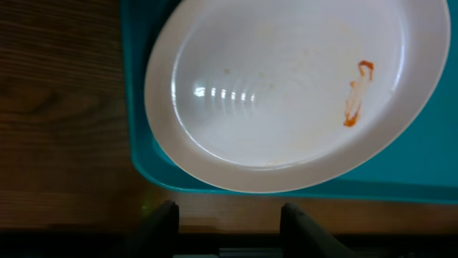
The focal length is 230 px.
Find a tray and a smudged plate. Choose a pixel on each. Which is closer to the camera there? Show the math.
Tray: pixel (429, 161), depth ~ 24.5 cm
Smudged plate: pixel (286, 86), depth ~ 16.2 cm
Compare the depths: 16.2 < 24.5
Closer to the camera: smudged plate
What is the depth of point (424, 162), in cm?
24.5
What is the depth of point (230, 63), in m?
0.148
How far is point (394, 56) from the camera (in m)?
0.154
